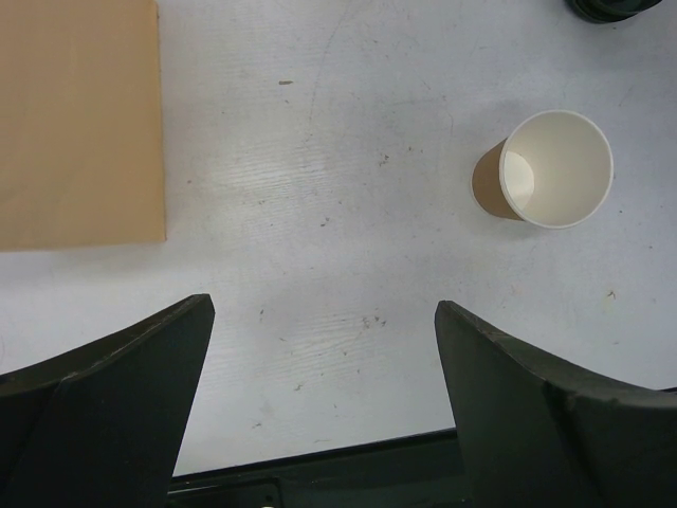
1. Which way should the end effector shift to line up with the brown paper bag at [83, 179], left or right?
left
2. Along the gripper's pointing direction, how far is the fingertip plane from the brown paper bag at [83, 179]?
98 mm
